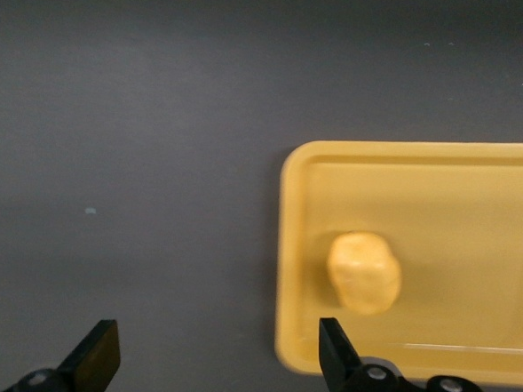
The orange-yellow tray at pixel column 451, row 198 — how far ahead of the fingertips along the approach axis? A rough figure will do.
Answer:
approx. 21 cm
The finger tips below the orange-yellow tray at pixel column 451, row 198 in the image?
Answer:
yes
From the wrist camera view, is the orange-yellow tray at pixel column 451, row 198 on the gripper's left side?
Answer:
no
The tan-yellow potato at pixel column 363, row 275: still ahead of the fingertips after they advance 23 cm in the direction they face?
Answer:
no
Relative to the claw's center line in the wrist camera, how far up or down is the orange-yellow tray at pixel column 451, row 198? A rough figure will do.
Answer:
6 cm up
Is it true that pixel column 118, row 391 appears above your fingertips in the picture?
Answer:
no
